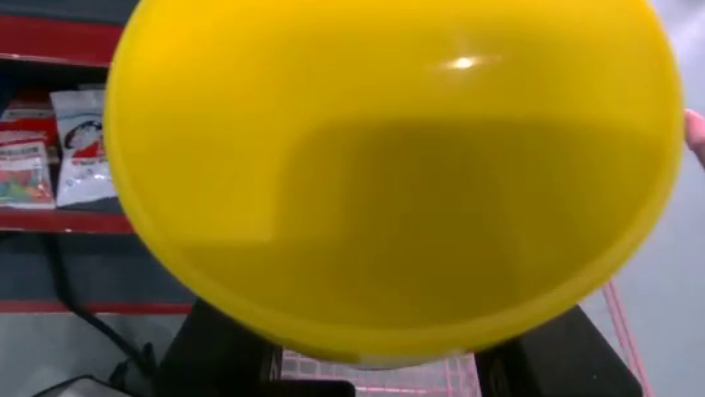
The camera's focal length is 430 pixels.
I'd like to know how much farther the spot at x=687, y=353 is than the spot at x=56, y=92 from where the camera is. -> About 699 millimeters
Tell me if the spot at x=77, y=136 is farther away than the spot at x=48, y=356. -> Nope
Which is nearest the camera out of the spot at x=57, y=187 and the spot at x=3, y=358? -> The spot at x=57, y=187
Is the separation between the spot at x=140, y=274 and the camera under 2000 millimeters? -> Yep
